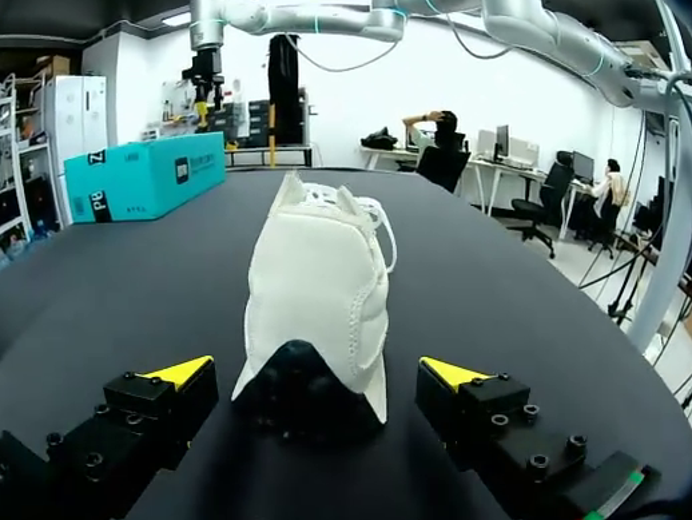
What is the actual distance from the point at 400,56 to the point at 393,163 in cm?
131.9

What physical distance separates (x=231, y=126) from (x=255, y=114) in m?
0.30

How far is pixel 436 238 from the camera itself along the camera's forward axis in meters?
0.43

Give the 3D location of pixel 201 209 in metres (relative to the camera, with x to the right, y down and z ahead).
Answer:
(-0.294, -0.104, 0.516)

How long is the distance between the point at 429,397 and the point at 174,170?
0.60m

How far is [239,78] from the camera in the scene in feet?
8.69

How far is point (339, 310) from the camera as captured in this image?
0.360 feet

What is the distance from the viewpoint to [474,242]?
427mm

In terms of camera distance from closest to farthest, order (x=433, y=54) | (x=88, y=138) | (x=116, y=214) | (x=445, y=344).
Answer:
1. (x=445, y=344)
2. (x=116, y=214)
3. (x=88, y=138)
4. (x=433, y=54)

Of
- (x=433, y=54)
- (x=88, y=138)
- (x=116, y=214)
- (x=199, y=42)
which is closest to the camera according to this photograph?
(x=116, y=214)

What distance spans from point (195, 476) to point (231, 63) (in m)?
3.69

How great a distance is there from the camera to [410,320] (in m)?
0.24

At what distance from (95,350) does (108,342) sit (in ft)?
0.05

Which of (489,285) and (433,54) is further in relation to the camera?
(433,54)

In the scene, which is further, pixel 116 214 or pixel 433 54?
pixel 433 54

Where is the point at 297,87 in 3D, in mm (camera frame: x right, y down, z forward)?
(-392, -1501, 2101)

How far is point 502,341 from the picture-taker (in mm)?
218

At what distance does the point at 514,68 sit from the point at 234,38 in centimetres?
360.1

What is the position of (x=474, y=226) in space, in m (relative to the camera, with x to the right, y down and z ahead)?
(0.251, -0.063, 0.505)

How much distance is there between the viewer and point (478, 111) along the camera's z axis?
288.1 centimetres

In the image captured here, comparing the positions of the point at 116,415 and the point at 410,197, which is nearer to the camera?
the point at 116,415

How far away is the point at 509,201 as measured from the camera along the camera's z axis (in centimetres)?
333.7

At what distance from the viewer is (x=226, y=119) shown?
8.208 ft
